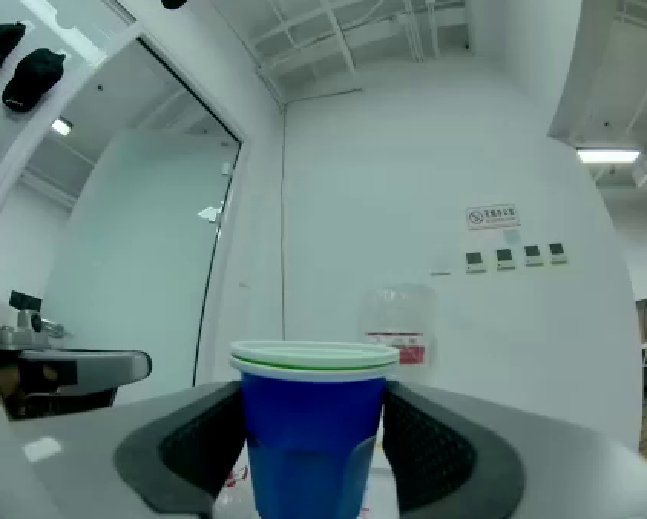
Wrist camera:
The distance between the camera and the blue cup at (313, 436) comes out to 7.7 cm.
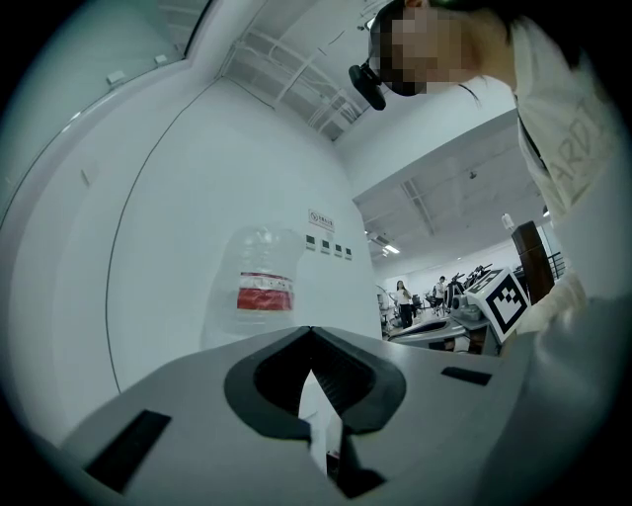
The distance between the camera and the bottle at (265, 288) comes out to 39.6 cm.
